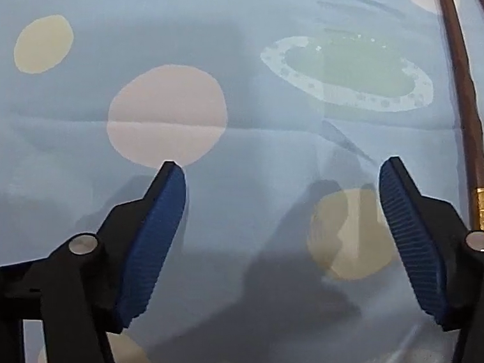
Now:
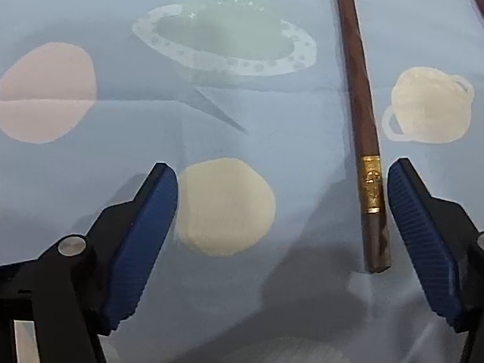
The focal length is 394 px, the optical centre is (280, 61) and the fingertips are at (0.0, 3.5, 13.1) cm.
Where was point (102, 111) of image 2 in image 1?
[233, 139]
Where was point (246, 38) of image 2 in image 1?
[371, 74]
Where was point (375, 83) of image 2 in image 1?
out of view
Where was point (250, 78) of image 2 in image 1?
[378, 113]
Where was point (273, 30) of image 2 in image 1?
[395, 68]
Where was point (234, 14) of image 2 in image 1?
[358, 49]
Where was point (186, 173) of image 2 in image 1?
[321, 202]
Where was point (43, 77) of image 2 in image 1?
[165, 100]
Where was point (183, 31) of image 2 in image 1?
[311, 64]
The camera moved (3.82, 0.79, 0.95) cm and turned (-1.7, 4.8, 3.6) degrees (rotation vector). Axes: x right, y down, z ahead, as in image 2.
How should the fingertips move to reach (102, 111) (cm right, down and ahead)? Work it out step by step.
Match in image 1: (233, 139)
Lens distortion: too large to triangulate
Depth by eye ~ 13.5 cm
Right of the camera ~ -6.6 cm
Down from the camera ~ 1.9 cm
Offset = (right, down, depth) - fingertips = (-6.6, 1.9, 13.5) - (0.0, 3.5, 13.1) = (-6.6, -1.6, 0.4) cm
Between the fingers? no
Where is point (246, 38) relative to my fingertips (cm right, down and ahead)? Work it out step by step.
Match in image 1: (371, 74)
Lens distortion: small
Without the rotation = (371, 74) rotated by (1.7, -4.8, -3.6) degrees = (337, 58)
Disparity in x = 337 - 246 = 91 px
Pixels from centre = 337 - 280 = 57 px
Depth = (focal length * move right - pixels from centre * move ahead) / disparity = (394 * 3.82 - 57 * 0.95) / 91 = (1505.08 - 54.15) / 91 = 1450.93 / 91 = 15.9 cm
Right of the camera = (x - centre x) * depth / focal length = (246 - 280) * 15.9 / 394 = -1.4 cm
Down from the camera = (y - centre y) * depth / focal length = (38 - 61) * 15.9 / 394 = -0.9 cm
Offset = (right, down, depth) - fingertips = (-1.4, -0.9, 15.9) - (0.0, 3.5, 13.1) = (-1.4, -4.4, 2.8) cm
Between the fingers? no
